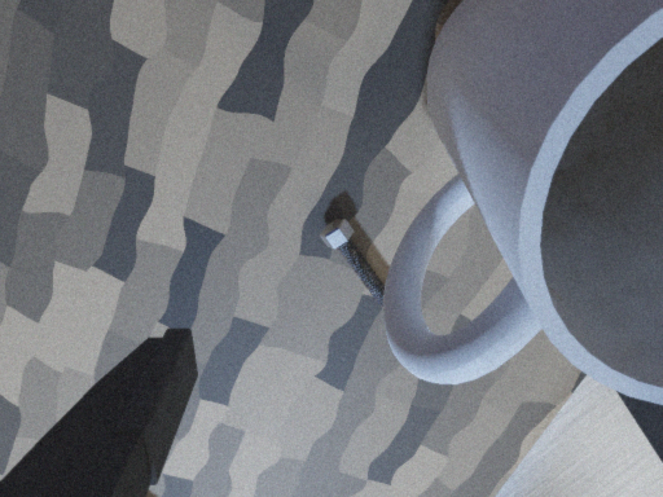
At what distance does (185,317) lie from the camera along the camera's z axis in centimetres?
22.3

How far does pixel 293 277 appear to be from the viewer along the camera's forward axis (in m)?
0.214

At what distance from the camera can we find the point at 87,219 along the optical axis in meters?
0.207

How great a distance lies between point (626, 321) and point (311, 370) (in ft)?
0.461

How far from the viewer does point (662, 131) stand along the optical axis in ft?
0.523

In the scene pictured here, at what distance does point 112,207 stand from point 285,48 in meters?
0.082

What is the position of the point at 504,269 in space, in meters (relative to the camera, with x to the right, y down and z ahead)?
(0.062, 0.008, 0.210)

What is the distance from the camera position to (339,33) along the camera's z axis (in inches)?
7.01

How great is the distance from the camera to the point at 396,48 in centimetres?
17.9

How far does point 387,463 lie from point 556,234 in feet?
0.472

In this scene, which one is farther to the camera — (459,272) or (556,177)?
(459,272)

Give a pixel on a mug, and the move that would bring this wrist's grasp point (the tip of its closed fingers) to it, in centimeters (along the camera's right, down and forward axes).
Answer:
(596, 202), offset (5.8, -3.5, 3.4)

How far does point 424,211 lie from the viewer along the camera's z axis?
0.560 ft

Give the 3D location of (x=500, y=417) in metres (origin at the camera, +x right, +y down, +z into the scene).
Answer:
(0.068, 0.068, 0.238)

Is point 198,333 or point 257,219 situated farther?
point 198,333

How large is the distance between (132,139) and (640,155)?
0.155 m

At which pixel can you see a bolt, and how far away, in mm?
[354, 256], 202 mm

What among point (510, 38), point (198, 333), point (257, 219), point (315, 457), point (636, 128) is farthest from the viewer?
point (315, 457)

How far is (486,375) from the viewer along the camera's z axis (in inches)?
9.03
